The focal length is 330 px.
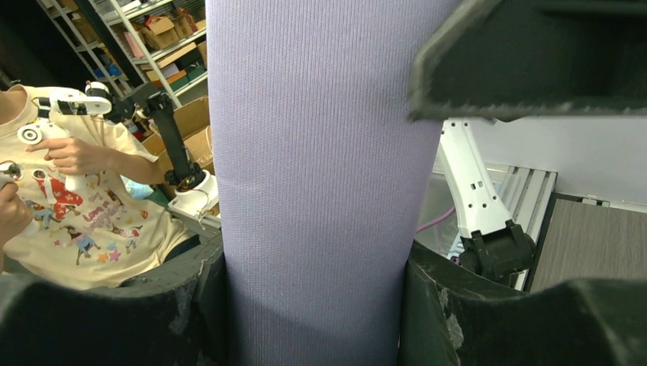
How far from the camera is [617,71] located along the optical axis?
0.260 feet

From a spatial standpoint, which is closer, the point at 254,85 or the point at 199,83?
the point at 254,85

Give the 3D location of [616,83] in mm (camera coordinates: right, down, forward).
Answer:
(71, -24, 79)

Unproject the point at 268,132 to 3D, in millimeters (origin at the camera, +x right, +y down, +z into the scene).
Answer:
(-13, -12, 78)

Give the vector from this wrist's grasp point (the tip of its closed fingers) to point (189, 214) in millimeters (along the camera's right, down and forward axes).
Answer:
(-368, 67, 749)

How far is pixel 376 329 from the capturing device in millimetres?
100

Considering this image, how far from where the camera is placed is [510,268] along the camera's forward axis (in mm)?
440

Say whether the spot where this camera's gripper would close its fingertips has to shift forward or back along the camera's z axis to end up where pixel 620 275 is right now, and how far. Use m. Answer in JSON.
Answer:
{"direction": "forward", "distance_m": 0.348}

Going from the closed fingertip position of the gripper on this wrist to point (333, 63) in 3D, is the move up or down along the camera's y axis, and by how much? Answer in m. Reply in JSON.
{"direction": "up", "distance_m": 0.043}

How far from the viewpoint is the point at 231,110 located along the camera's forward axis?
7.9cm

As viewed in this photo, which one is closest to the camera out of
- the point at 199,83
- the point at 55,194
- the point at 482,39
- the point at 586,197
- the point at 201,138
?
the point at 482,39

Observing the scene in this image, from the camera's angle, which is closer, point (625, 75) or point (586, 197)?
point (625, 75)

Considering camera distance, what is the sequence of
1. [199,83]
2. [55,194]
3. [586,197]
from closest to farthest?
[586,197] < [55,194] < [199,83]

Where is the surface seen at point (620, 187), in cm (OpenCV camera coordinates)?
(55.9, 0.6, 61.8)

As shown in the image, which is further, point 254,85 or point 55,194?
point 55,194

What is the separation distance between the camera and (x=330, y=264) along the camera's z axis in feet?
0.291

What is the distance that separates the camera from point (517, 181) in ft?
2.277

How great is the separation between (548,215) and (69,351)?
73.4cm

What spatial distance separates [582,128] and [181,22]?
3666 millimetres

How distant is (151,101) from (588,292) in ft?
2.964

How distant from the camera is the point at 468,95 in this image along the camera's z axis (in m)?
0.065

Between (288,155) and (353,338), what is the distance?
59 mm

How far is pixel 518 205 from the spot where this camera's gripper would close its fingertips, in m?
0.634

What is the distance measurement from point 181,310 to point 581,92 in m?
0.101

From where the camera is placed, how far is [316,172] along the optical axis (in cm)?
8.0

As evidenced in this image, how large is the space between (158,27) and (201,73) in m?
0.588

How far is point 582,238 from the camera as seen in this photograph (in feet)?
1.842
